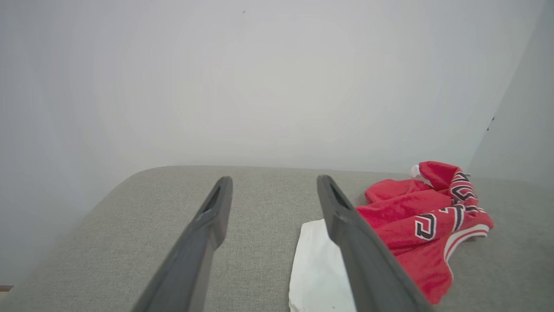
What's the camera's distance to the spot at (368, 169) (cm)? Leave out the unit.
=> 70.4
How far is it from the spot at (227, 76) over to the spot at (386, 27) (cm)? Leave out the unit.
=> 42.8
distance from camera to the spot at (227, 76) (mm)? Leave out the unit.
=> 558
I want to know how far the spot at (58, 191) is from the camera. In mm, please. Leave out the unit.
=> 652
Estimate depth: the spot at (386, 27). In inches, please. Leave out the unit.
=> 20.8
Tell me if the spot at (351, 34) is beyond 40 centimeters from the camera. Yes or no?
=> Yes
